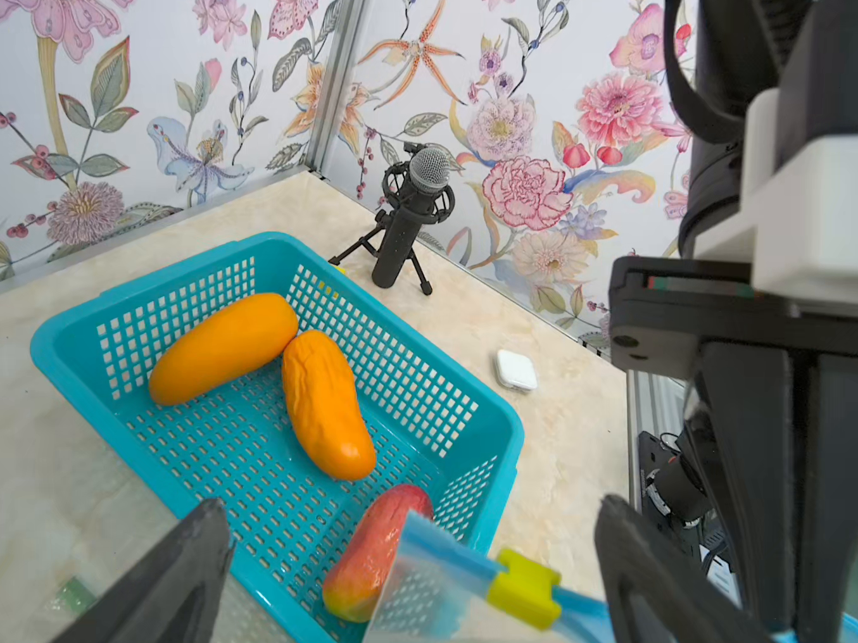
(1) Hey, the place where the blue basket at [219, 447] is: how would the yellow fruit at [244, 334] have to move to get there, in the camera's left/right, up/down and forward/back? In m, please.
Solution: Left: 0.016 m, then down: 0.095 m, then back: 0.018 m.
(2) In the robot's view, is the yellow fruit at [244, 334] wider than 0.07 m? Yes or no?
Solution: No.
